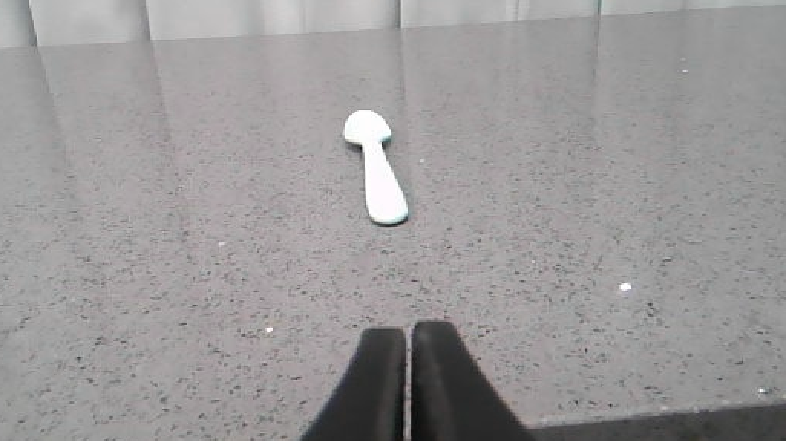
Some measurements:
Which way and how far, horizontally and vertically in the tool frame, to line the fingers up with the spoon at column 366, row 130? left: 0.018 m, down: 0.085 m
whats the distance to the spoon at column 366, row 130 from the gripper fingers 0.403 m
